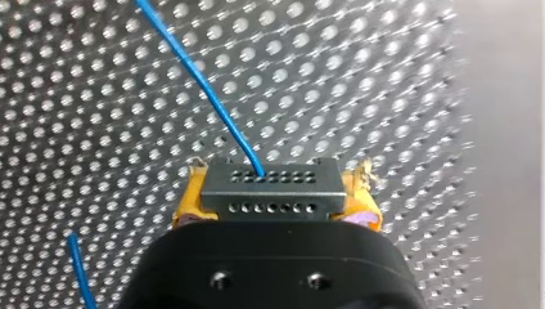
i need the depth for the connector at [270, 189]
Maybe 4.6 inches.
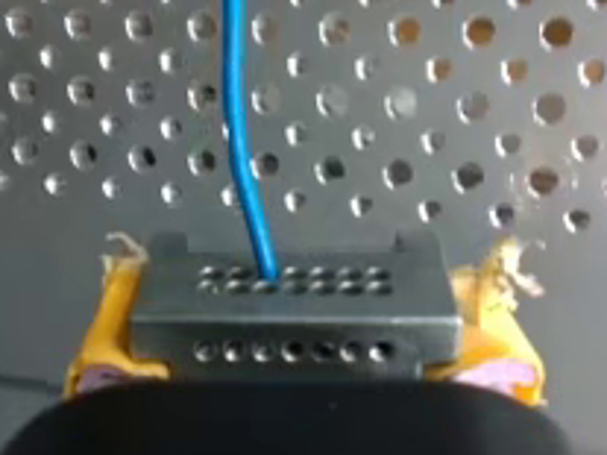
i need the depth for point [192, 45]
Maybe 10.3 inches.
